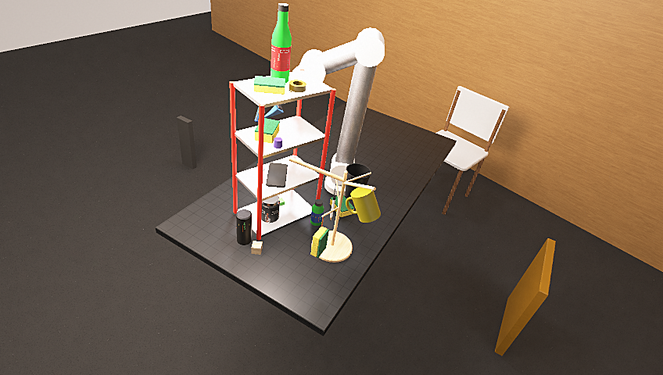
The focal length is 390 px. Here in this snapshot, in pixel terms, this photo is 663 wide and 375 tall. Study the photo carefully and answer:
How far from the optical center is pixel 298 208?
62.28 inches

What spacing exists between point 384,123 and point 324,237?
128.1 cm

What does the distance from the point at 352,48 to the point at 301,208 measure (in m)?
0.649

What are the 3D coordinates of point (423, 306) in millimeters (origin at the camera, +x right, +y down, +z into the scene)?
(560, 727, 2352)

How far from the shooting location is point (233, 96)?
1226 mm

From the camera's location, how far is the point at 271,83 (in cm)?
116.6

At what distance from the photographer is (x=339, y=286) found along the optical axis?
4.305ft

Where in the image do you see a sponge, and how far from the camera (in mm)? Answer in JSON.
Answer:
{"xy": [269, 130], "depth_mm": 1272}

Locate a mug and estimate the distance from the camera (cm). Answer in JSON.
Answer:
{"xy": [364, 205], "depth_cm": 118.6}

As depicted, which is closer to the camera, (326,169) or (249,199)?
(249,199)

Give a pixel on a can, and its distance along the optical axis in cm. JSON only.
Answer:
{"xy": [244, 226], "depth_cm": 134.2}

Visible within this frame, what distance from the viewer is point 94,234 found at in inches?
96.86

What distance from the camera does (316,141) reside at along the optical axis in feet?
4.424

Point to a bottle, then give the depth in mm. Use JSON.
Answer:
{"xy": [317, 212], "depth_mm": 1491}

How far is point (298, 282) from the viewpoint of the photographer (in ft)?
4.273

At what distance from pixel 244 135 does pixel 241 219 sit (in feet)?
0.945

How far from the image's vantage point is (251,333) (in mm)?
2068

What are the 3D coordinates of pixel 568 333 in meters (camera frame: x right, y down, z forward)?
(1.436, 0.887, 2.332)

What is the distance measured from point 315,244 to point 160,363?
1.241m

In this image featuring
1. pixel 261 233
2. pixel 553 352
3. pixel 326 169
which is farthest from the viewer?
pixel 553 352

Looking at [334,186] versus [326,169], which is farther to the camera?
[326,169]
